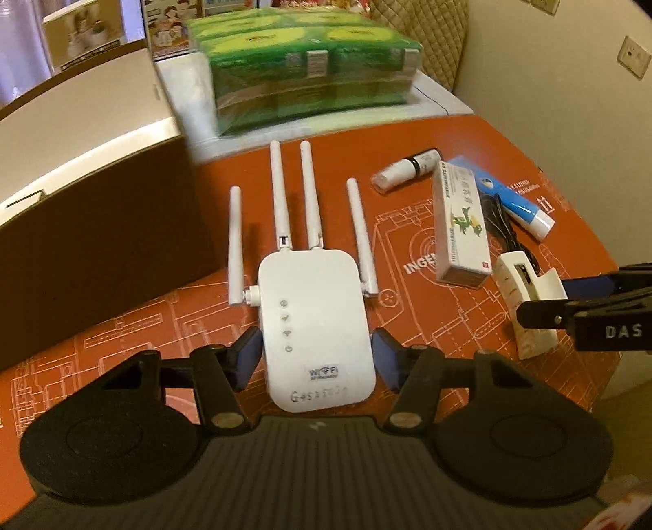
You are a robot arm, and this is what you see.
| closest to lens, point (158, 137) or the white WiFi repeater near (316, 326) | the white WiFi repeater near (316, 326) |
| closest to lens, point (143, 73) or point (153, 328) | point (153, 328) |
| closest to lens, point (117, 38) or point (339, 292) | point (339, 292) |
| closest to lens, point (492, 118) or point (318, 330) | point (318, 330) |
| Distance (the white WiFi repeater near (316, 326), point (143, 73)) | 33.0 centimeters |
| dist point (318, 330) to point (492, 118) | 100.4 centimeters |
